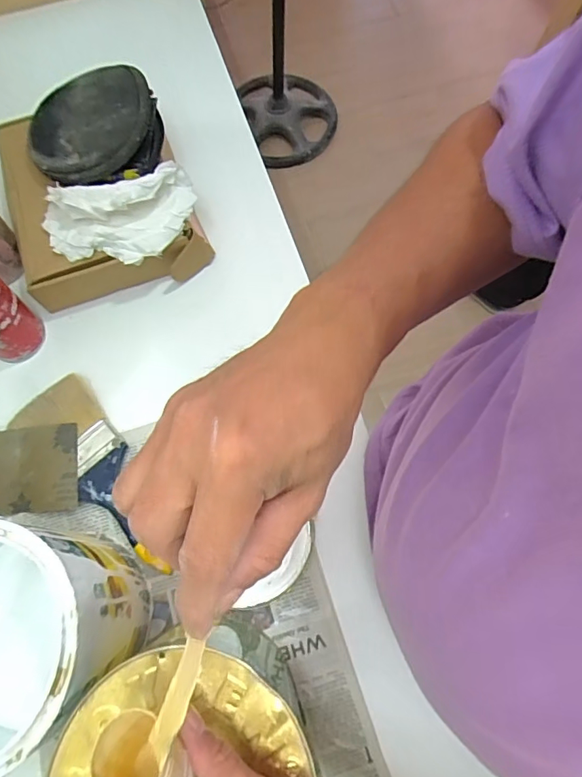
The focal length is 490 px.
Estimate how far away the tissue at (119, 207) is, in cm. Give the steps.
Edge pixels: (44, 229), (197, 196)
True size ~ 18.7 cm
Apparent size = sqrt((197 - 44)**2 + (229 - 196)**2) = 157 px
Depth = focal length * true size / apparent size = 490 * 18.7 / 157 = 58.4 cm
